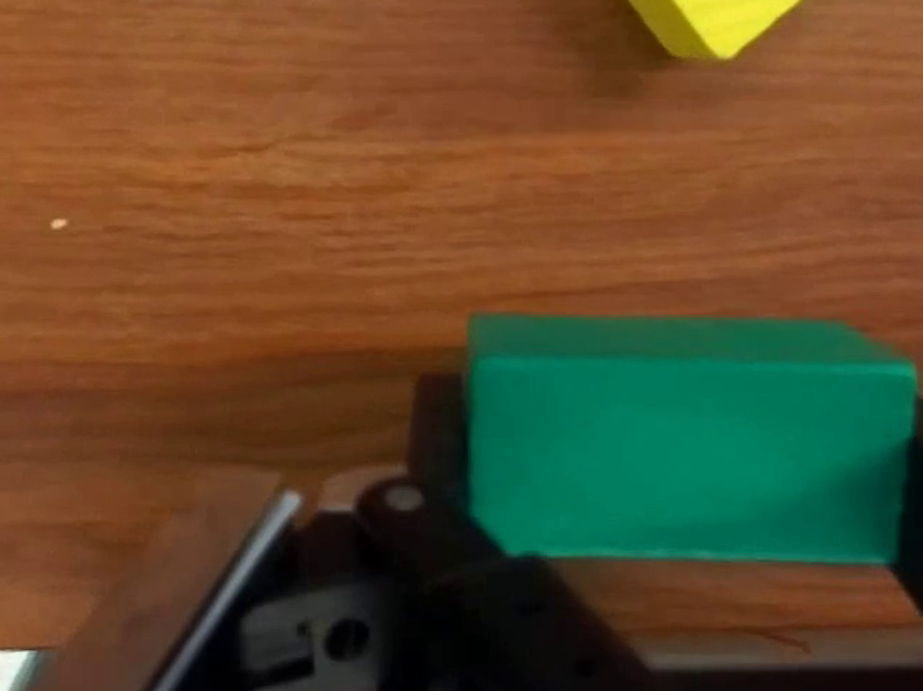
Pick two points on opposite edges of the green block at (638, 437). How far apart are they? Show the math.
True size ≈ 6.0 cm
Edges: (469, 433), (907, 444)
Size in pixels = √((907 - 469)² + (444 - 433)²) = 438 px
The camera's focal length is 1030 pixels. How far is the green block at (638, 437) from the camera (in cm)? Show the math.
Depth = focal length × true size / size in pixels = 1030 × 6.0 / 438 = 14.1 cm
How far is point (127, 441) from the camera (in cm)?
21.7
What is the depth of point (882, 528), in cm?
14.4
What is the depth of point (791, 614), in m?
0.240
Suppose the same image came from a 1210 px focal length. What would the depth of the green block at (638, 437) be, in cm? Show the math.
Depth = focal length × true size / size in pixels = 1210 × 6.0 / 438 = 16.6 cm
